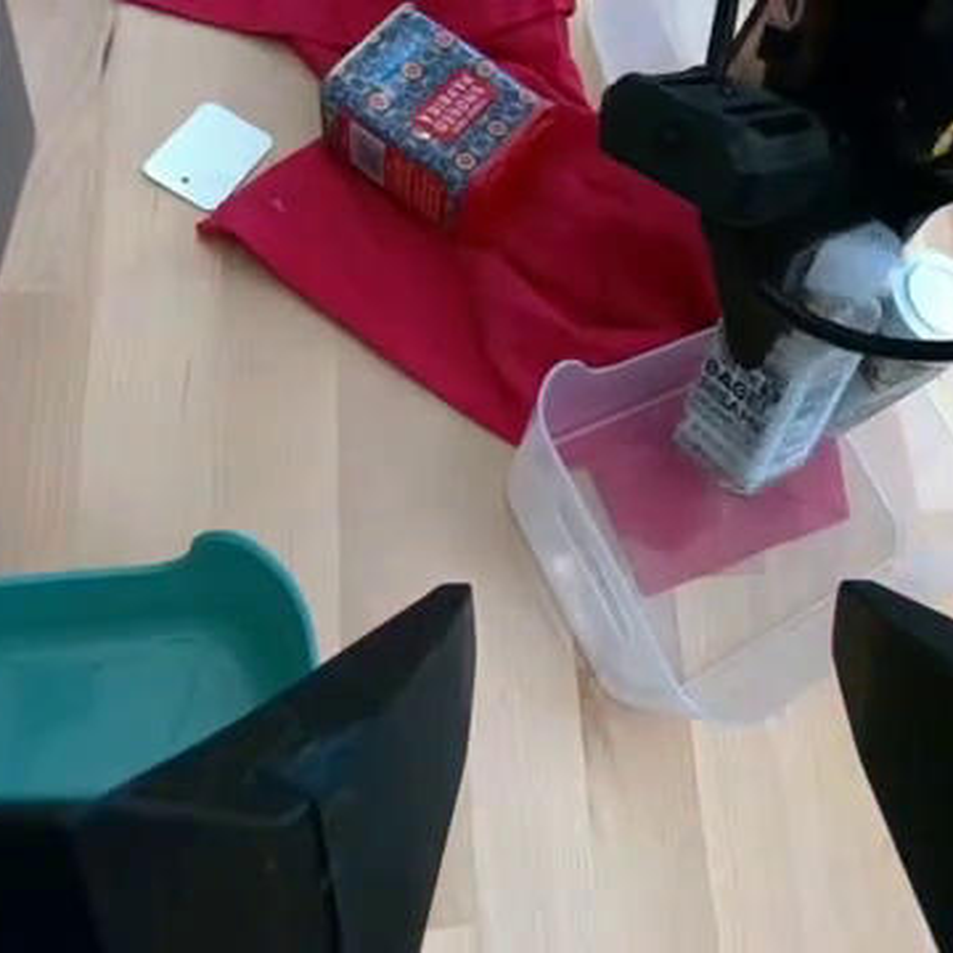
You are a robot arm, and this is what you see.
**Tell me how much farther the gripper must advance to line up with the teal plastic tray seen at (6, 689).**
14.9 centimetres

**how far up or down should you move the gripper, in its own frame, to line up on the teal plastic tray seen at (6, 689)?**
down by 11.2 centimetres

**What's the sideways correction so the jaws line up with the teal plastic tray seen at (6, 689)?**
left by 20.4 centimetres

